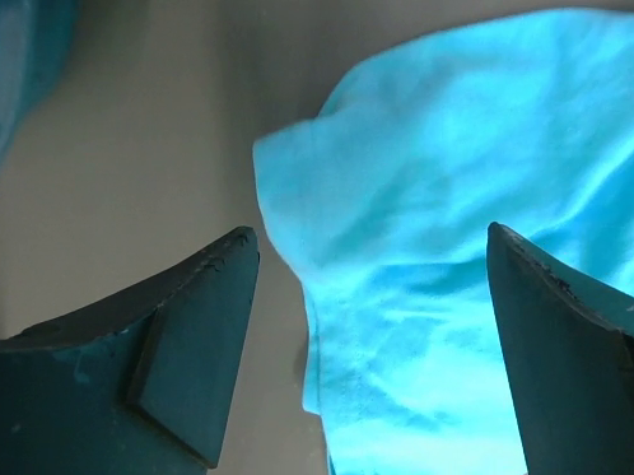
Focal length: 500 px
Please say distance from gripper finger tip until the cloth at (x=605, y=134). 0.094 m.
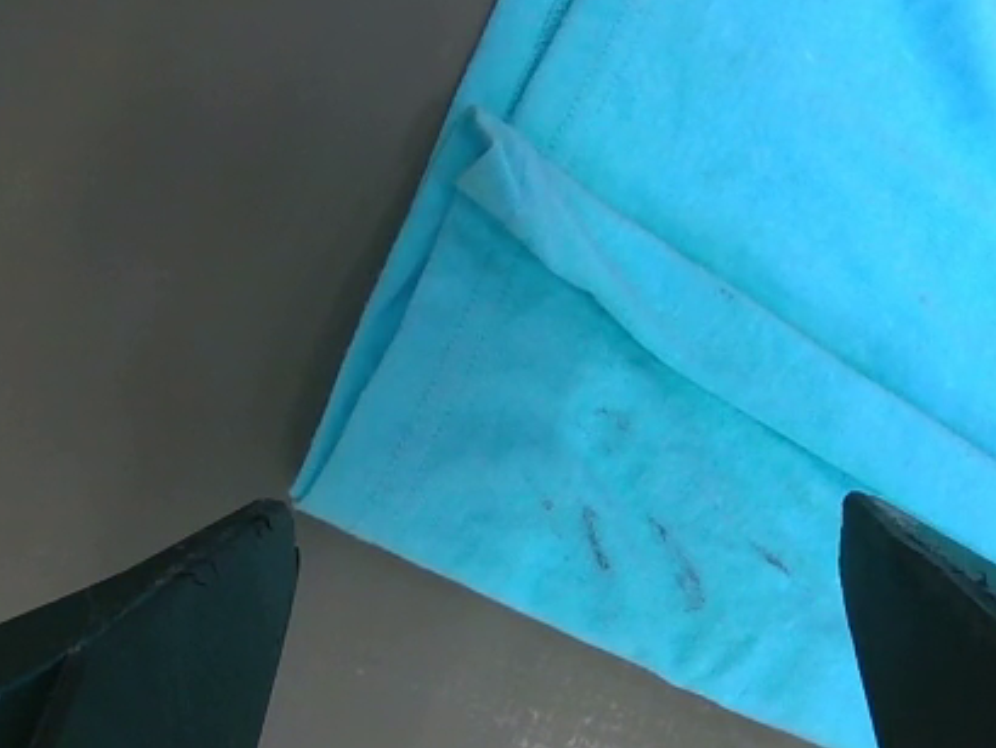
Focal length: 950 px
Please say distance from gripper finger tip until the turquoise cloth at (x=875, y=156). 0.142 m.
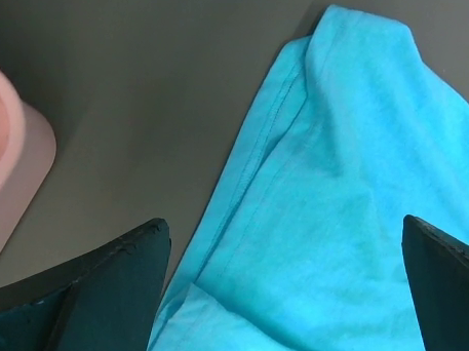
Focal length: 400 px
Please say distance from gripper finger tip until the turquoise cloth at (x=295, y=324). 0.128 m.
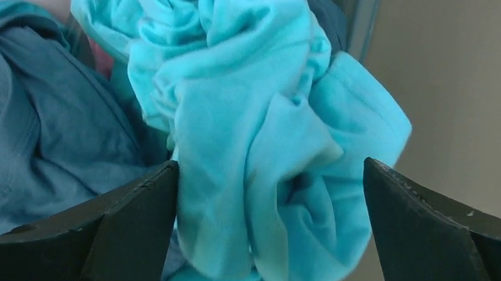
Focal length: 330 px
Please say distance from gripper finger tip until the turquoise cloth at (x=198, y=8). 0.105 m.
